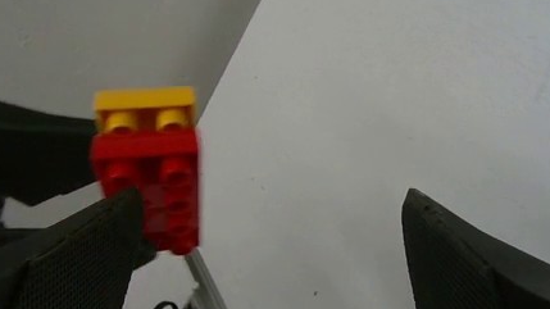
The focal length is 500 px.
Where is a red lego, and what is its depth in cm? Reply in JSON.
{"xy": [154, 162], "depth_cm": 15.5}
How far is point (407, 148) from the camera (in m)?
0.433
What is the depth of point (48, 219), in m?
0.737
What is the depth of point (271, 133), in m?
0.577
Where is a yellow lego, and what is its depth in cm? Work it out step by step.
Position in the image: (154, 108)
Edges: (95, 112), (195, 107)
Span in the image = √((195 − 95)² + (112 − 107)²) = 100 px
Real span ≈ 3.1 cm
Distance from the camera = focal length × real span ÷ span in the image = 500 × 3.1 ÷ 100 = 15.5 cm
